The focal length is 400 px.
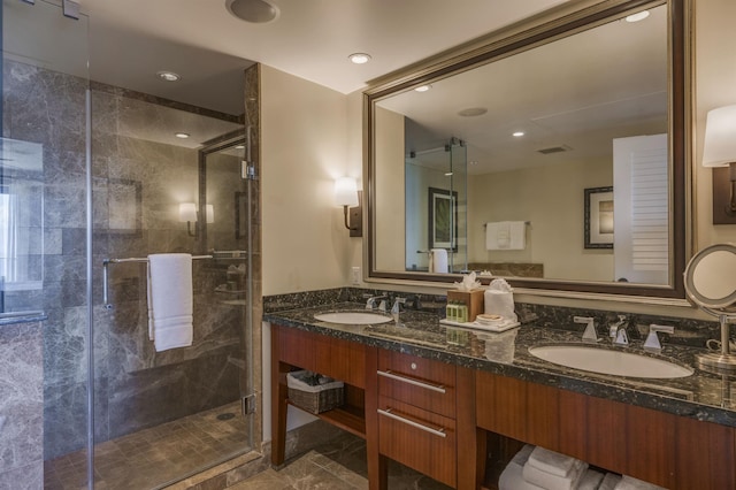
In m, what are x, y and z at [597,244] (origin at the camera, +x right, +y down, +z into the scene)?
(0.98, 0.00, 1.71)

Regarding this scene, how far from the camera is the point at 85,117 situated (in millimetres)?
2129

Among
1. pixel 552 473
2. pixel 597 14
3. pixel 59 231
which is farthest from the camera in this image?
pixel 59 231

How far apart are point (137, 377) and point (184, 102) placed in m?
1.93

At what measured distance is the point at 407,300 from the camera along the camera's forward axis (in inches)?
94.6

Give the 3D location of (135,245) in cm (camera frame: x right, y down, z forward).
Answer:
(-151, 0, 258)

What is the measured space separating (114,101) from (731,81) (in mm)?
3170

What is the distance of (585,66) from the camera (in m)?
1.74

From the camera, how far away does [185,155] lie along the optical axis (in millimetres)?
2811

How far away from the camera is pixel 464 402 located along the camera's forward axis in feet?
4.67

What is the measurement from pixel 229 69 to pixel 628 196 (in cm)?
220

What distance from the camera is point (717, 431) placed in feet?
3.16

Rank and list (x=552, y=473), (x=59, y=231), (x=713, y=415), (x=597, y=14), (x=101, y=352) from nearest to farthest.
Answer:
(x=713, y=415) < (x=552, y=473) < (x=597, y=14) < (x=59, y=231) < (x=101, y=352)

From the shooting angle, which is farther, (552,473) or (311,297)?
(311,297)

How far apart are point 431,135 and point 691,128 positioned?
48.5 inches

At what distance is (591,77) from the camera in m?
1.72

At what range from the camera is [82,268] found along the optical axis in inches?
85.7

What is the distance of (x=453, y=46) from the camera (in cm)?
210

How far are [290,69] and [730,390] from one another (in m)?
2.41

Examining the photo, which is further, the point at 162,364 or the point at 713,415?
the point at 162,364

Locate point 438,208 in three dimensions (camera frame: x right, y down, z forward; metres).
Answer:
(0.41, -0.21, 2.32)

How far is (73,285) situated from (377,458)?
6.13ft

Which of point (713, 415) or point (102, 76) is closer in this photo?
point (713, 415)
